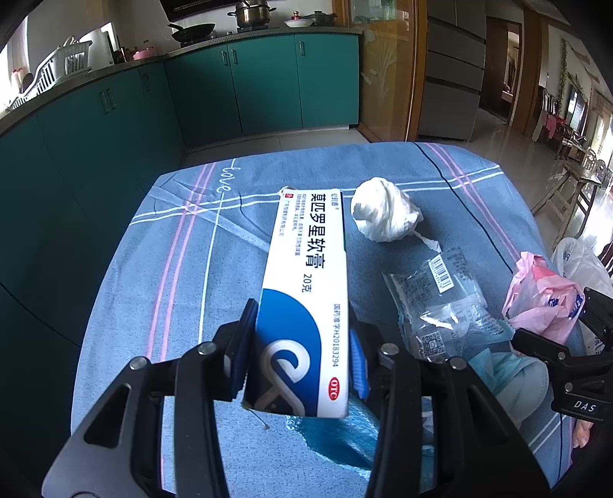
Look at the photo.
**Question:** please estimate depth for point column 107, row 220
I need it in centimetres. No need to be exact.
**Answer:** I'd say 64 cm.

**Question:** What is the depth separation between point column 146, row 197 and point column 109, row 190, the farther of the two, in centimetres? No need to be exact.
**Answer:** Something like 36 cm.

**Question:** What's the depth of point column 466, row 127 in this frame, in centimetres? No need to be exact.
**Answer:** 142 cm from the camera.

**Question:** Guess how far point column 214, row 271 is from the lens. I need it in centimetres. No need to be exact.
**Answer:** It's about 20 cm away.

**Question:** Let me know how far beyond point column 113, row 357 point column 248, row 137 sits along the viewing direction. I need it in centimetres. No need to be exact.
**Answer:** About 142 cm.

